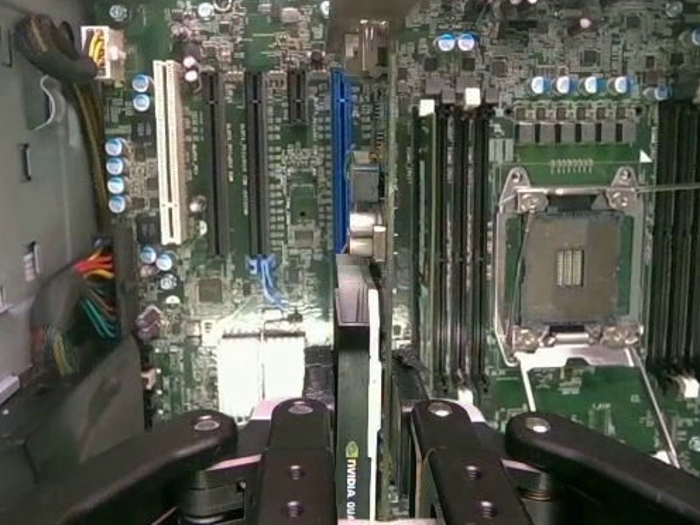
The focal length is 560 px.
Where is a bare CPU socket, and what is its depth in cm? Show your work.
Location: (568, 264)
Endpoints: (568, 325), (573, 212)
Apparent span = √((573 − 568)² + (325 − 212)²) = 113 px
Real span ≈ 5.8 cm
Depth = focal length × real span ÷ apparent span = 560 × 5.8 ÷ 113 = 28.7 cm
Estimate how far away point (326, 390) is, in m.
0.13
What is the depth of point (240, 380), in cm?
28.0
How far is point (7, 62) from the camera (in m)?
0.20
